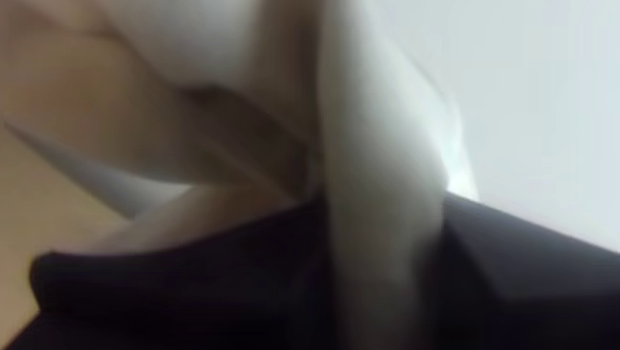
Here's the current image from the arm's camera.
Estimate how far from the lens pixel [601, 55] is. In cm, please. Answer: 40.2cm
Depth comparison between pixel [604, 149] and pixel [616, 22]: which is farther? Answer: pixel [604, 149]
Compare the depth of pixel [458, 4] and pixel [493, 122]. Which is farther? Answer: pixel [493, 122]
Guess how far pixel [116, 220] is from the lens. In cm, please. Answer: 43.2cm
